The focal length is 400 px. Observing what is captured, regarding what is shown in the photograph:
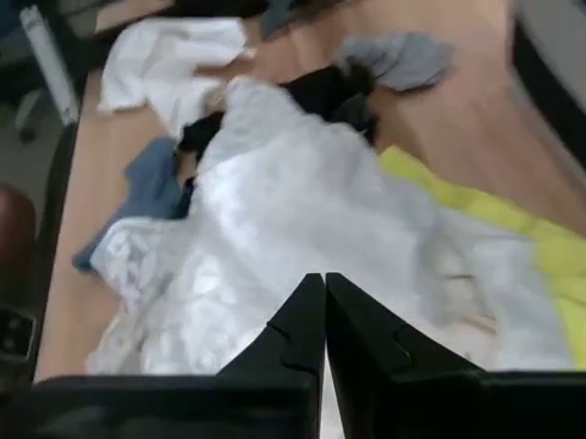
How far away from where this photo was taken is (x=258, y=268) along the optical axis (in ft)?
0.725

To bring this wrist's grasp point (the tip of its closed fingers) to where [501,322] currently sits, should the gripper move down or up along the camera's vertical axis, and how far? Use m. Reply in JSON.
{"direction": "down", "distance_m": 0.039}

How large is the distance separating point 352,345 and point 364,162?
9.38 inches

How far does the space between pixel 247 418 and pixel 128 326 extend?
346 mm

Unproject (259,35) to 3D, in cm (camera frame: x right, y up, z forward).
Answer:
(-4.7, 25.4, 54.2)

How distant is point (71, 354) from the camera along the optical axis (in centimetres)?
35.2

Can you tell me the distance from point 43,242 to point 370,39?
1.388 feet

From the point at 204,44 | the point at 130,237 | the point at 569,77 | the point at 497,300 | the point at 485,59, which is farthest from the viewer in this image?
the point at 204,44

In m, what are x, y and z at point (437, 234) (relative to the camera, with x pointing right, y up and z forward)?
(0.090, -0.010, 0.247)

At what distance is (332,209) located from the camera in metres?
0.244

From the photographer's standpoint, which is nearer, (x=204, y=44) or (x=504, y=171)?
(x=504, y=171)

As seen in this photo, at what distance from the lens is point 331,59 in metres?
0.482

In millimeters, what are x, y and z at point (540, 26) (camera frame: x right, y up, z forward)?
(187, 146, 296)

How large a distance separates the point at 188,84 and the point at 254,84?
0.514 ft

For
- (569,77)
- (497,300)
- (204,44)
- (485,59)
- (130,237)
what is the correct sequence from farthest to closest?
1. (204,44)
2. (485,59)
3. (130,237)
4. (569,77)
5. (497,300)

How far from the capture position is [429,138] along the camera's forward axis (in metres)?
0.387

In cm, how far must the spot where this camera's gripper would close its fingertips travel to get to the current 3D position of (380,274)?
10.6

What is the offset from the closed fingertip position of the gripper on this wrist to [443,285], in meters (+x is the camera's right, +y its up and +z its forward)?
(0.077, -0.020, 0.118)

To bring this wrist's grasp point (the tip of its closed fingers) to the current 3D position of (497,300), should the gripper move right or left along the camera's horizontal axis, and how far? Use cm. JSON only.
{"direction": "right", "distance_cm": 10.7}

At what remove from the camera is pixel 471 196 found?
32.5 cm

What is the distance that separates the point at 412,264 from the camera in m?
0.211

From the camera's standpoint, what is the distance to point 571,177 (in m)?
0.334

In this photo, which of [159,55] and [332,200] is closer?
[332,200]

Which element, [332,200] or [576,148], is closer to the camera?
[332,200]

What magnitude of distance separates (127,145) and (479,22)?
44.5cm

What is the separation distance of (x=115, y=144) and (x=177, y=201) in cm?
15.8

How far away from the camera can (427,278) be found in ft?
0.703
